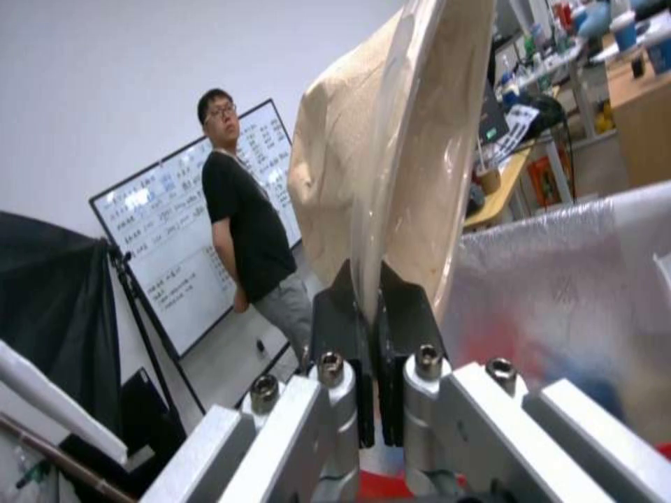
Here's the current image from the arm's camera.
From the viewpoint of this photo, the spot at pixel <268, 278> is 65.4 inches away.
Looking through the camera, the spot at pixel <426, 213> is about 7.2 inches away.
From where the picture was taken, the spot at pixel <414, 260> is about 7.0 inches away.
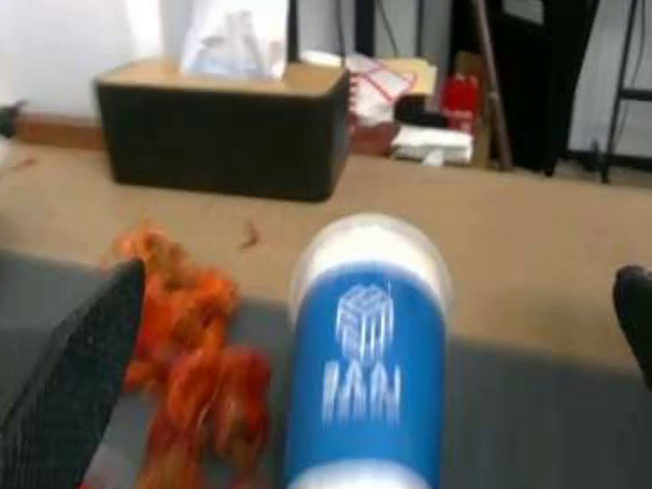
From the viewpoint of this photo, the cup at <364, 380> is 9.8 inches away.
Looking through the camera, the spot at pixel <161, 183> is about 21.8 inches away.
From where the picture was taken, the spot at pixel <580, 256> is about 18.1 inches away.
